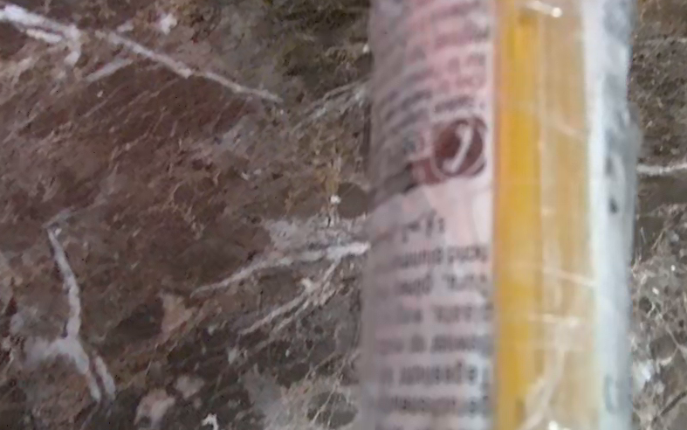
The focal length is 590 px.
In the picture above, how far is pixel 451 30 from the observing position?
6.4cm

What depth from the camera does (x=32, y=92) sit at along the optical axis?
1.001 feet

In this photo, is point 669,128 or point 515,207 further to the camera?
point 669,128

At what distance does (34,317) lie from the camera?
0.913 ft

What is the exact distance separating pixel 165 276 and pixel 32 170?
0.072 meters

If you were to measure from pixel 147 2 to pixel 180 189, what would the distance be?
87 mm

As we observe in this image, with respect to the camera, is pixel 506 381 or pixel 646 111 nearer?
pixel 506 381

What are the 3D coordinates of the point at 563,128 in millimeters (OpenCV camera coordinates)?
(23, -9, 58)

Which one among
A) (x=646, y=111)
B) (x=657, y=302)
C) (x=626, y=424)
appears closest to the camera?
(x=626, y=424)

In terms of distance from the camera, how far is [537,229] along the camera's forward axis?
5.6 cm

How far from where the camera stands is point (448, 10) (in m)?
0.065

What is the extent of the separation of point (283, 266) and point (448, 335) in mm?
213

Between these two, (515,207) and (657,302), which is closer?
(515,207)

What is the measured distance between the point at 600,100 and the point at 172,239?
0.240 m

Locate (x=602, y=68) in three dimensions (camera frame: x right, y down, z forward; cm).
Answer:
(2.8, -1.5, 6.0)

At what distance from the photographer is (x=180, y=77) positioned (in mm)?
298

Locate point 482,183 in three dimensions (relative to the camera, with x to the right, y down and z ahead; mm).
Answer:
(14, -3, 59)

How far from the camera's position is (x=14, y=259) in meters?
0.286

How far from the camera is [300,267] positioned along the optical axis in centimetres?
26.7

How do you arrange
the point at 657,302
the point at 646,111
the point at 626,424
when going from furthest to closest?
the point at 646,111
the point at 657,302
the point at 626,424

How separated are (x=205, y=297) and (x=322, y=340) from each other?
52mm

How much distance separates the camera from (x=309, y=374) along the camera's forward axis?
255 millimetres

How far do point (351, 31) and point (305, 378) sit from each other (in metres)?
0.151
